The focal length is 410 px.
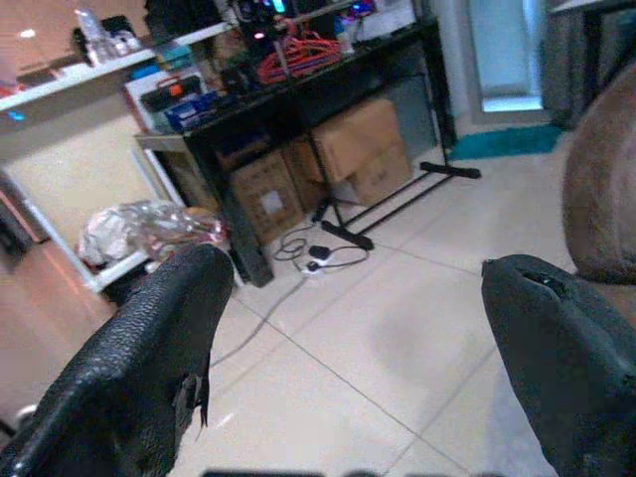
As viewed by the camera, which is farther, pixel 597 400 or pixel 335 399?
pixel 335 399

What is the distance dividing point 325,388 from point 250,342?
1.250 feet

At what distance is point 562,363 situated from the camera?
2.81 inches

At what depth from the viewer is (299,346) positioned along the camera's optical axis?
4.301 feet

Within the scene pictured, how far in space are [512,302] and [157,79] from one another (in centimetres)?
198.4

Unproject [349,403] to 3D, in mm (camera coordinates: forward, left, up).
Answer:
(1060, -66, -438)

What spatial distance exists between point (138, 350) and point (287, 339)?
4.395ft

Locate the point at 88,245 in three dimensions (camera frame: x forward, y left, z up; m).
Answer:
(1.712, 1.001, -0.038)

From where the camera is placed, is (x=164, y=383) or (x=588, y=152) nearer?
(x=164, y=383)

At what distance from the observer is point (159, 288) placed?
71 mm

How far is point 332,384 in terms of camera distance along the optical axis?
1.136 metres

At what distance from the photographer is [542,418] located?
0.252 feet

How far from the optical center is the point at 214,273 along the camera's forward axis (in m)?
0.080

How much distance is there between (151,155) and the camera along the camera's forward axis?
5.510ft

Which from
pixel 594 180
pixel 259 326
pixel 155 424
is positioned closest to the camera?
pixel 155 424

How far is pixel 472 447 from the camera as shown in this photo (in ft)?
2.866

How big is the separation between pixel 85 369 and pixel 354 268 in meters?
1.529

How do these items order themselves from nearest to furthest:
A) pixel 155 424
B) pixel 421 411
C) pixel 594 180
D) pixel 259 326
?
1. pixel 155 424
2. pixel 594 180
3. pixel 421 411
4. pixel 259 326

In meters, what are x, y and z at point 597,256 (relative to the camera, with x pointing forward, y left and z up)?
(0.635, -0.430, -0.031)

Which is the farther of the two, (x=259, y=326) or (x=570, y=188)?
(x=259, y=326)

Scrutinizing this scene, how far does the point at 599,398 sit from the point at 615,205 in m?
0.655

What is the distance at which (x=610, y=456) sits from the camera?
0.219 ft

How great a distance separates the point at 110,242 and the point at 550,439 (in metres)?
1.896
